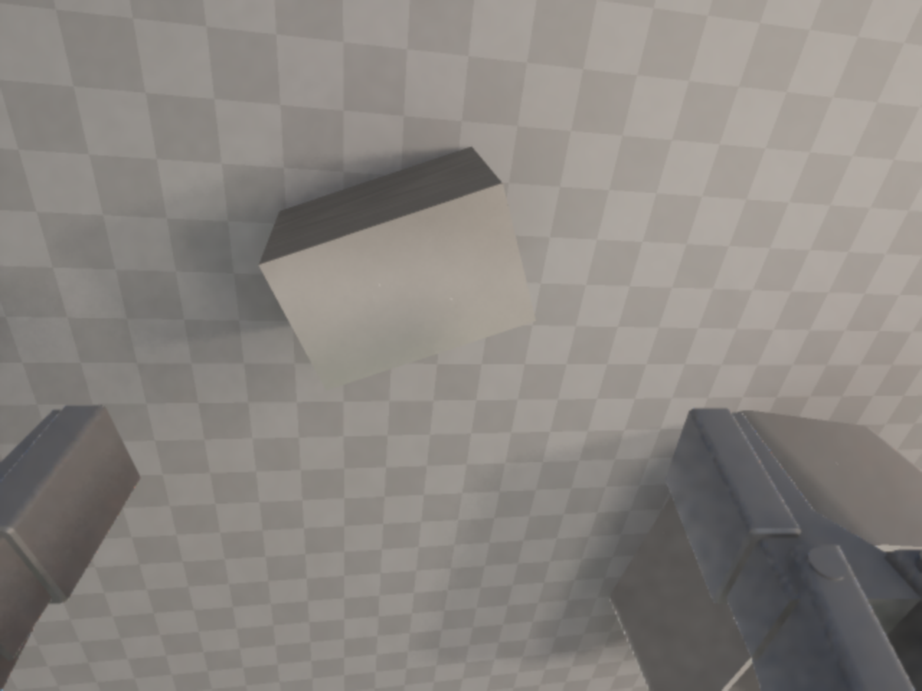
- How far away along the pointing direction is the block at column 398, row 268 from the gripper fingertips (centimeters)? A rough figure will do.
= 6
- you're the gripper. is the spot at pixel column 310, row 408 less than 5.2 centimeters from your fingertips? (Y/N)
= N.
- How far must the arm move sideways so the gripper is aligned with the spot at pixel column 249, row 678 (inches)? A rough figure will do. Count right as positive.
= -4
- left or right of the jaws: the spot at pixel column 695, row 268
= right
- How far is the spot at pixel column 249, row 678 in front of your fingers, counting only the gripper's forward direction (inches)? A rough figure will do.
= 3
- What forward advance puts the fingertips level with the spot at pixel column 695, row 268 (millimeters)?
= 119
